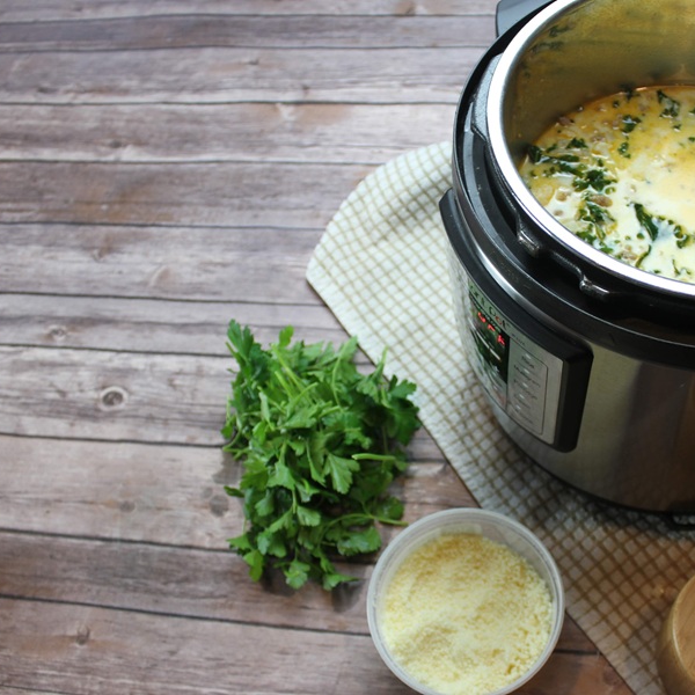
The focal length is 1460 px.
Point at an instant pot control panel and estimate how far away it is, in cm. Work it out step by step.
Pixel: (525, 366)
Edges: (458, 278), (576, 440)
Apparent span = sqrt((576 - 458)**2 + (440 - 278)**2) = 200 px
Physical span ~ 12.1 cm
Depth = focal length * physical span / apparent span = 1460 * 12.1 / 200 = 88.3 cm
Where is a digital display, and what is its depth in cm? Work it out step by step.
Pixel: (490, 339)
Edges: (475, 302), (505, 381)
Apparent span = sqrt((505 - 475)**2 + (381 - 302)**2) = 85 px
Physical span ~ 5.2 cm
Depth = focal length * physical span / apparent span = 1460 * 5.2 / 85 = 89.3 cm
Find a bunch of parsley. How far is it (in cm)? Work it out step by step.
Pixel: (313, 453)
Edges: (290, 328), (322, 585)
Apparent span = sqrt((322 - 290)**2 + (585 - 328)**2) = 259 px
Physical span ~ 17.7 cm
Depth = focal length * physical span / apparent span = 1460 * 17.7 / 259 = 99.8 cm
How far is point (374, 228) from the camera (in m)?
1.14
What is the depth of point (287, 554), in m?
0.99
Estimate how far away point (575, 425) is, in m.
0.90
